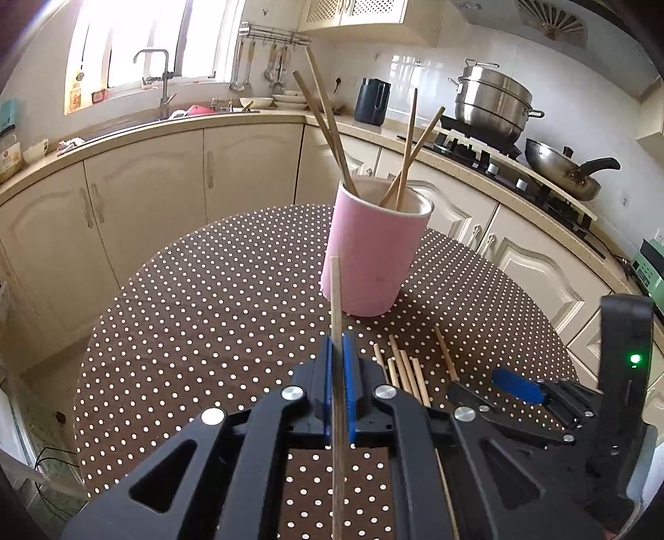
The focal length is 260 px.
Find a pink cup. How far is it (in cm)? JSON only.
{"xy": [374, 241], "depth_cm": 19.1}
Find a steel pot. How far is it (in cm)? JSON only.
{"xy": [489, 100], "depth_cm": 56.2}
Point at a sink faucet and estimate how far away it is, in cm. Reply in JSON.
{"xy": [164, 102], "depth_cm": 75.0}
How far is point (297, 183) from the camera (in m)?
1.12
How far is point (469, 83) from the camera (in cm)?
58.2
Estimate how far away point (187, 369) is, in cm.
16.5
